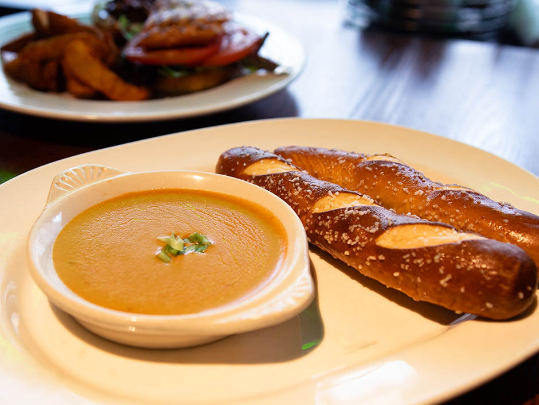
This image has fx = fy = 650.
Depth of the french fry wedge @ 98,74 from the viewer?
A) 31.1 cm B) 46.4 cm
B
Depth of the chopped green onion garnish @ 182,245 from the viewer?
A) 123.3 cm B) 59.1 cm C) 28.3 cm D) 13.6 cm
C
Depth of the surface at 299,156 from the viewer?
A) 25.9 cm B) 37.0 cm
B
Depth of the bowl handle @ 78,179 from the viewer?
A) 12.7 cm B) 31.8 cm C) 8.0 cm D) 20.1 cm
B
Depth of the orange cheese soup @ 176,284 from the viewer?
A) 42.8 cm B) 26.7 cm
B
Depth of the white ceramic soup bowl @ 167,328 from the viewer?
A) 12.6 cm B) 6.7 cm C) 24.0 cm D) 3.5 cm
C
